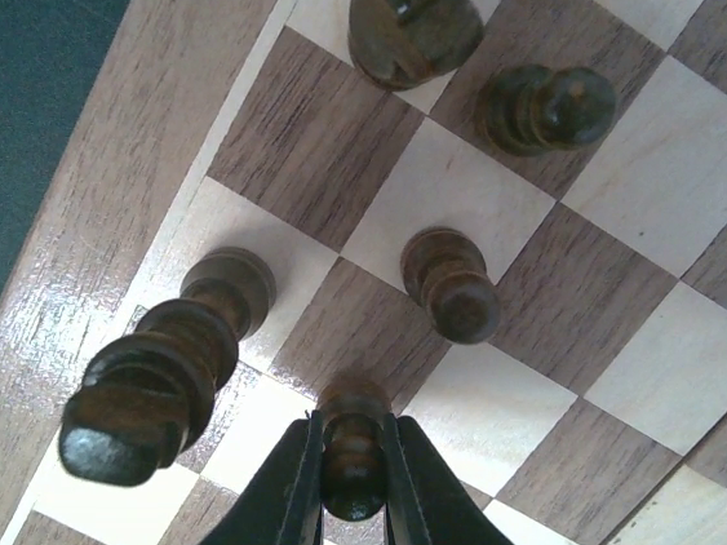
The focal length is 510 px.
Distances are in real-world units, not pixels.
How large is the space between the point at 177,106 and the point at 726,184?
0.337 ft

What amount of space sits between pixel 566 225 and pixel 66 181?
96 millimetres

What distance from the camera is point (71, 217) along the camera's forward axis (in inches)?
3.77

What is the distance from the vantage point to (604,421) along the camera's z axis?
0.111m

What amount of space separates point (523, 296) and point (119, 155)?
3.26 inches

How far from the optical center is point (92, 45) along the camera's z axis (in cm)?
10.9

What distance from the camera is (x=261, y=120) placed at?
91 millimetres

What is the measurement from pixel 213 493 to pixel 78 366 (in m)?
0.042

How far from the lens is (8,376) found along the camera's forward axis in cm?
10.6

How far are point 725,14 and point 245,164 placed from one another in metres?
0.087

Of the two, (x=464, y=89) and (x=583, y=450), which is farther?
(x=583, y=450)

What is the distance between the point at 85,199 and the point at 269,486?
0.066m

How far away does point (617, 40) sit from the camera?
0.089 metres

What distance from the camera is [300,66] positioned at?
8.9cm

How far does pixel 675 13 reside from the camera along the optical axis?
0.288 feet

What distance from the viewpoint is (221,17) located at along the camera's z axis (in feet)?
0.283

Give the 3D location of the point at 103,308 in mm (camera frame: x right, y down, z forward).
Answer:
(-54, 7, 101)

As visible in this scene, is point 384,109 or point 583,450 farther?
point 583,450

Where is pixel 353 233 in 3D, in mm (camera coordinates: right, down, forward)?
(-2, -8, 98)

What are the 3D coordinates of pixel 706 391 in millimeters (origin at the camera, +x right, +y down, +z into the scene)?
(72, 25, 109)
